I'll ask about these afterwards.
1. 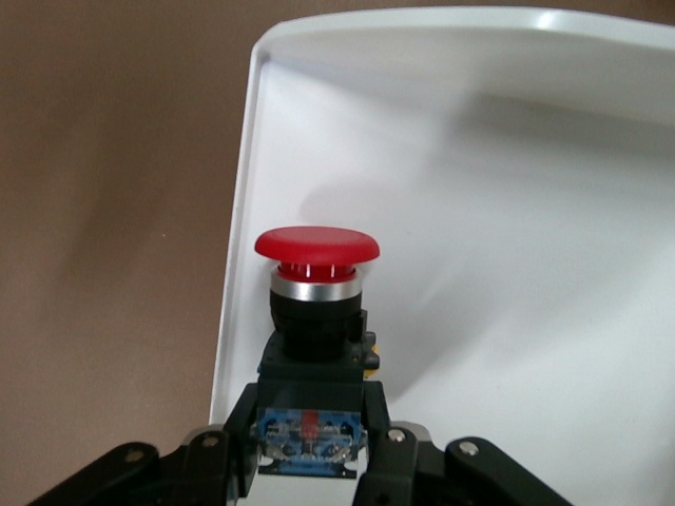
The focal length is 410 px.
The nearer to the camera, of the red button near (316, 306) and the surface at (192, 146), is the red button near (316, 306).
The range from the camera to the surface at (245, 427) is 5 inches.
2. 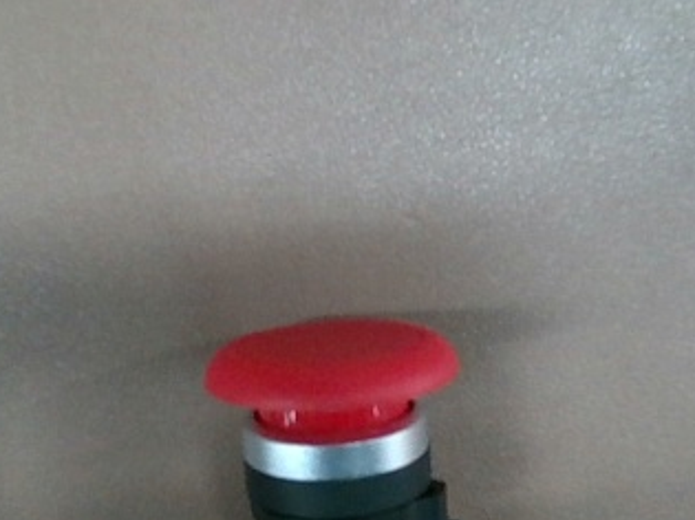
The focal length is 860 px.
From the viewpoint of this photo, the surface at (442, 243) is 6 inches away.
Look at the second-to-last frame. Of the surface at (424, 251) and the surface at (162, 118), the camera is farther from the surface at (162, 118).
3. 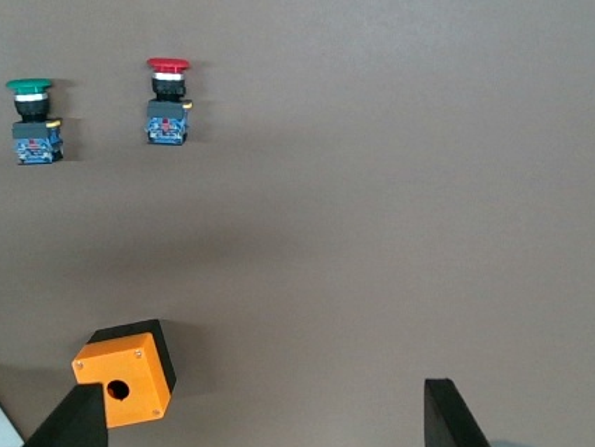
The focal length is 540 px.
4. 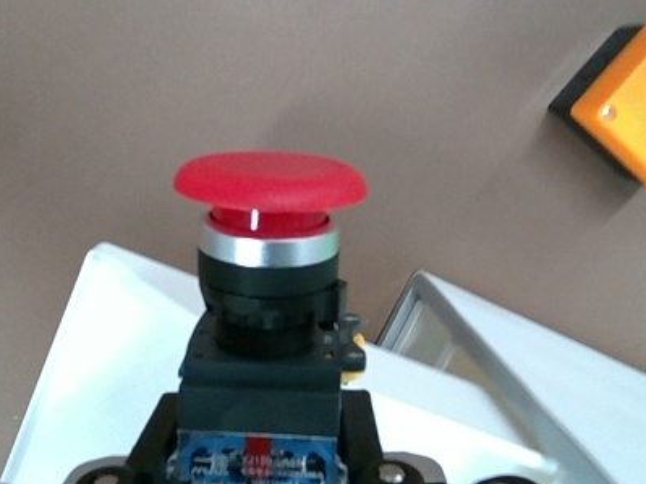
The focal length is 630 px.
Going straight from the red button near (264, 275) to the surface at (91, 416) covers 7 inches.
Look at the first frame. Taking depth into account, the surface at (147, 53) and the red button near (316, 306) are 10 inches apart.
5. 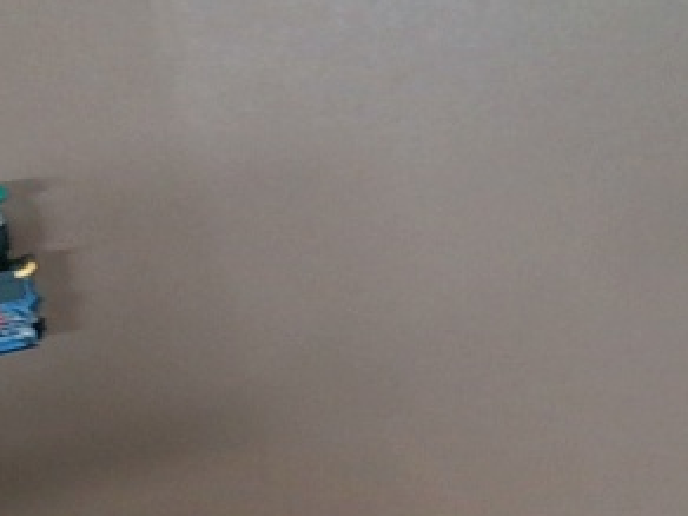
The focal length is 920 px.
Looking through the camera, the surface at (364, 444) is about 19 inches away.
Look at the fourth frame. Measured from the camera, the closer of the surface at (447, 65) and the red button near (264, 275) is the red button near (264, 275).
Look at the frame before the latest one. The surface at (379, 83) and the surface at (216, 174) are 11 inches apart.
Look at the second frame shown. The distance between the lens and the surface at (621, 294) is 6 inches.
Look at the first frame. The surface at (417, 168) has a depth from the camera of 6 inches.
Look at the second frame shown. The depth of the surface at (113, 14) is 6 inches.
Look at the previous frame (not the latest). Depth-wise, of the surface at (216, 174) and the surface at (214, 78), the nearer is the surface at (216, 174).
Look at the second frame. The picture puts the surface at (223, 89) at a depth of 6 inches.
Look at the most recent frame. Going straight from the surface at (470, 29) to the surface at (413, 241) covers 4 inches.
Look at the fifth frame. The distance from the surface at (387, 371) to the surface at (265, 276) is 3 inches.
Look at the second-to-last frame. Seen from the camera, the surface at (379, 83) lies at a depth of 16 inches.
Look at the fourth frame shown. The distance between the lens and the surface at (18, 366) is 17 inches.
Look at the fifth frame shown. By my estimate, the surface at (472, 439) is 19 inches from the camera.
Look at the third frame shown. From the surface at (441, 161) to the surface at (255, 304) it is 9 inches.
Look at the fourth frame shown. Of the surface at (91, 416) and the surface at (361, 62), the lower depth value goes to the surface at (91, 416).
